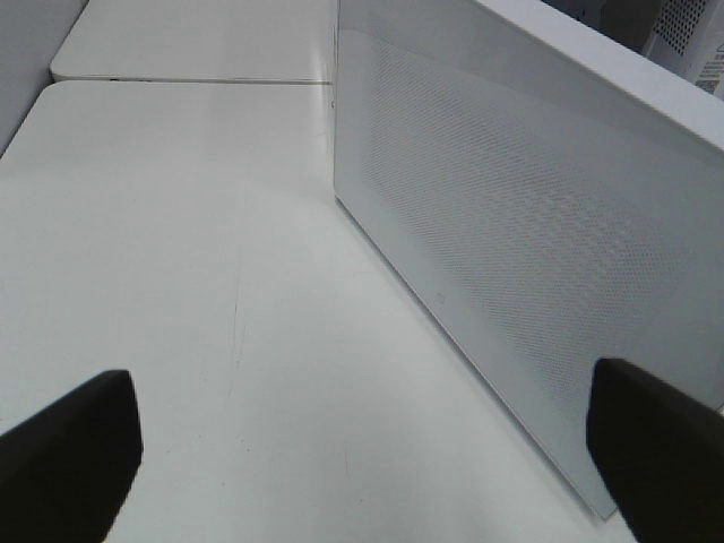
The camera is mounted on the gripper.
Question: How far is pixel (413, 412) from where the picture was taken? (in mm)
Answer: 405

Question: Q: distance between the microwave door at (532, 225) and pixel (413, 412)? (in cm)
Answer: 17.0

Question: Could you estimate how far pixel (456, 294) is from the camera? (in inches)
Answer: 16.2

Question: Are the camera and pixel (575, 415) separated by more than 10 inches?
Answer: yep

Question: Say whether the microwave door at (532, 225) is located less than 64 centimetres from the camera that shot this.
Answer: yep

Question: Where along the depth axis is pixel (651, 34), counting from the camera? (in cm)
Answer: 53.6

